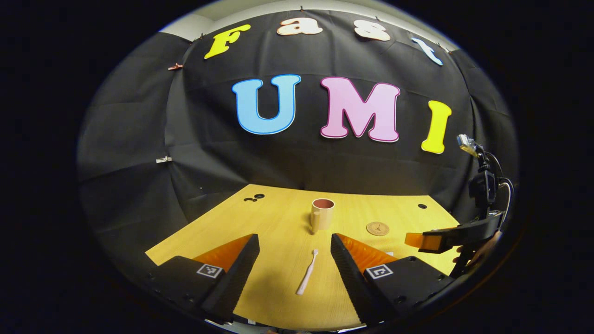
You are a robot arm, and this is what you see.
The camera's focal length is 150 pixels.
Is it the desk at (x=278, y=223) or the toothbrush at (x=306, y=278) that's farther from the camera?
the desk
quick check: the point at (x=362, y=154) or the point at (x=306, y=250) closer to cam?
the point at (x=306, y=250)
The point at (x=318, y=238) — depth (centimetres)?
43 centimetres
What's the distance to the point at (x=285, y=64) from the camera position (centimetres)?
50 centimetres
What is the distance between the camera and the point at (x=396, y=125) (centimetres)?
53 centimetres
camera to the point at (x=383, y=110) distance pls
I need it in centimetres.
51 centimetres
